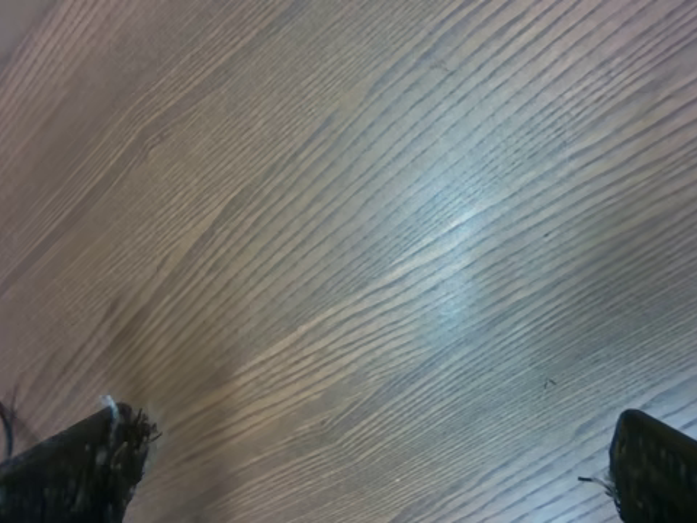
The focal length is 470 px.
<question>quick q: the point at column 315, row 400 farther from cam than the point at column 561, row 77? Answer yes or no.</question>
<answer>yes</answer>
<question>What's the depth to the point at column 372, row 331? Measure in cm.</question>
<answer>Estimated at 36.1 cm.</answer>
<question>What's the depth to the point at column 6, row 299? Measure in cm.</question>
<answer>Its depth is about 50.6 cm.</answer>
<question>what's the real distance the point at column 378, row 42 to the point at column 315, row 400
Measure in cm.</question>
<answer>approx 27.9 cm</answer>
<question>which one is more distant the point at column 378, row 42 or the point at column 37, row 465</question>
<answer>The point at column 378, row 42, I'd say.</answer>
